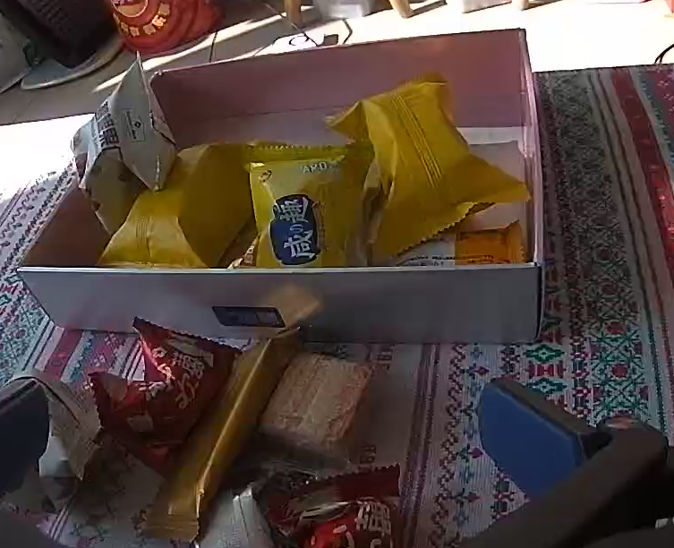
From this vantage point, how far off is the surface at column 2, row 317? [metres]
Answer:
0.351
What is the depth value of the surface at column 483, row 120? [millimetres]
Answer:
368
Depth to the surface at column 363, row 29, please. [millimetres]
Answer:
1161
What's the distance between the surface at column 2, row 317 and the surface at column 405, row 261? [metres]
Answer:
0.233
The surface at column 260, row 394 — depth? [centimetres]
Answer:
24.5
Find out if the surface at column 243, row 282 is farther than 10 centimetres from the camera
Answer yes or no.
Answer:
yes
